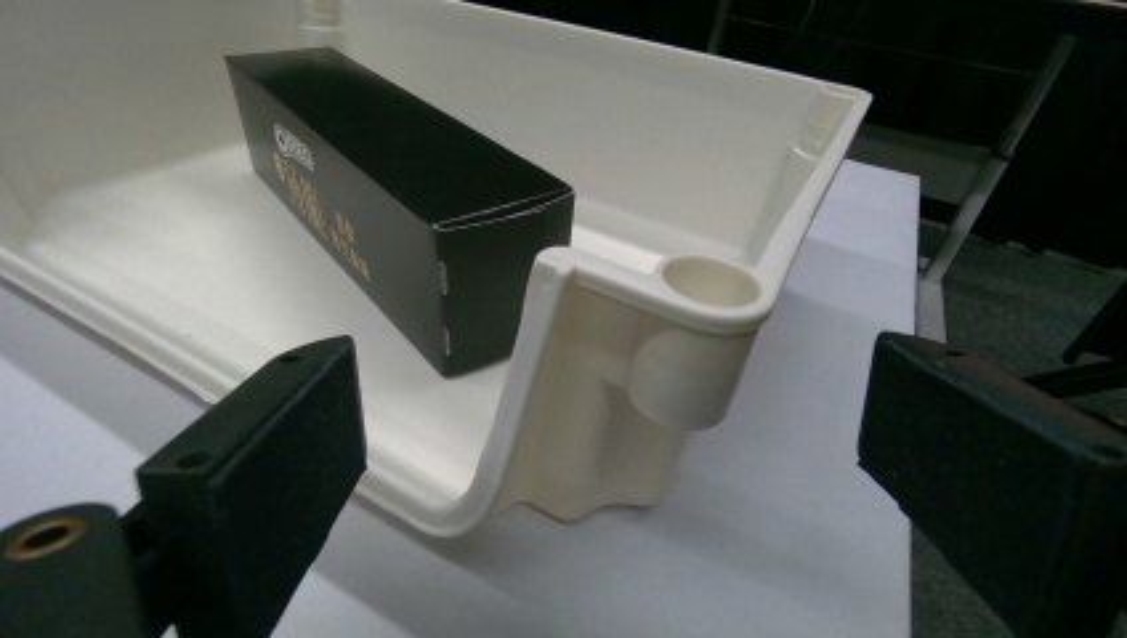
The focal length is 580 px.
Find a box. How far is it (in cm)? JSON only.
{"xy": [400, 184], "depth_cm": 16.8}
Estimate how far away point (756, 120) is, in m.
0.245
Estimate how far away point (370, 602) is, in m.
0.128
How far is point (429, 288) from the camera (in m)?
0.167
